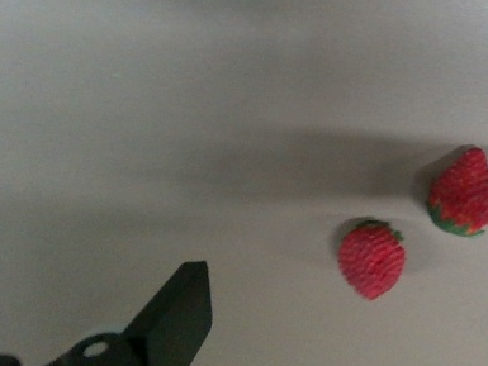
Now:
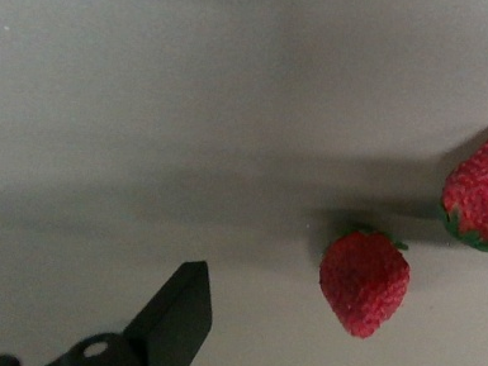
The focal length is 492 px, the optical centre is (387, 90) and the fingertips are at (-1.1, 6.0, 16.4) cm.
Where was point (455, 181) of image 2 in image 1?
[437, 184]
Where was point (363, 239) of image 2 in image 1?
[370, 230]
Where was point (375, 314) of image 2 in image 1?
[381, 282]
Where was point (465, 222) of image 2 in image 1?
[444, 213]
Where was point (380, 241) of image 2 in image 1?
[384, 231]
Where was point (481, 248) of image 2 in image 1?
[455, 232]
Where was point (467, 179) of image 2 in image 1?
[445, 182]
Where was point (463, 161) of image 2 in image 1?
[442, 170]
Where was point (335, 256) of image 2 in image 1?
[349, 242]
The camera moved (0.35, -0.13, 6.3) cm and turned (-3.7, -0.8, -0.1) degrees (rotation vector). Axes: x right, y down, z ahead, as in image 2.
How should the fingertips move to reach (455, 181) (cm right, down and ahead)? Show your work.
In image 1: (437, 184)
Lens distortion: small
With the camera's turn undone = (437, 184) rotated by (3.7, 0.8, 0.1) degrees = (443, 152)
Disparity in y = 152 - 181 = -29 px
Pixels from centre = 152 - 90 = 62 px
Depth = (focal length * move down - pixels from centre * move ahead) / disparity = (492 * (-0.13) - 62 * 6.3) / (-29) = (-63.96 - 390.6) / (-29) = -454.56 / (-29) = 15.7 cm
Right of the camera = (x - centre x) * depth / focal length = (455 - 387) * 15.7 / 492 = 2.2 cm
Down from the camera = (y - centre y) * depth / focal length = (181 - 90) * 15.7 / 492 = 2.9 cm
From the fingertips = (right, down, depth) - fingertips = (2.2, 2.9, 15.7) - (-1.1, 6.0, 16.4) = (3.3, -3.1, -0.7) cm
Between the fingers? no
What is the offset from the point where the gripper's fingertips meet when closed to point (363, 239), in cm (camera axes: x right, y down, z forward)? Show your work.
In image 1: (370, 230)
Lens distortion: small
With the camera's turn undone = (370, 230) rotated by (3.7, 0.8, 0.1) degrees = (377, 196)
Disparity in y = 196 - 239 = -43 px
Pixels from centre = 196 - 90 = 106 px
Depth = (focal length * move down - pixels from centre * move ahead) / disparity = (492 * (-0.13) - 106 * 6.3) / (-43) = (-63.96 - 667.8) / (-43) = -731.76 / (-43) = 17.0 cm
Right of the camera = (x - centre x) * depth / focal length = (363 - 387) * 17.0 / 492 = -0.8 cm
Down from the camera = (y - centre y) * depth / focal length = (239 - 90) * 17.0 / 492 = 5.1 cm
From the fingertips = (right, down, depth) - fingertips = (-0.8, 5.1, 17.0) - (-1.1, 6.0, 16.4) = (0.3, -0.9, 0.6) cm
Between the fingers? maybe
